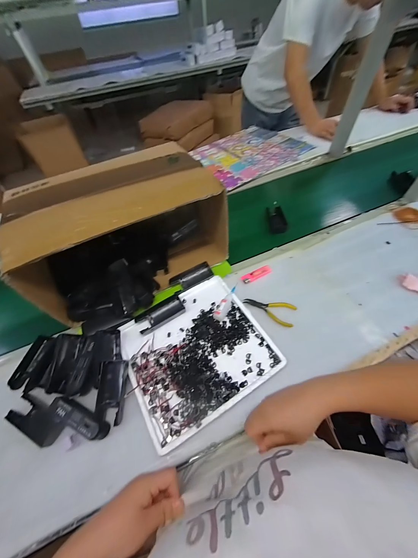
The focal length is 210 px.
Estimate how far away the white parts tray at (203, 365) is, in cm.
43.5
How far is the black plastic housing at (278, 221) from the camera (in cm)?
67.5
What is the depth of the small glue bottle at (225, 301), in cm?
48.4
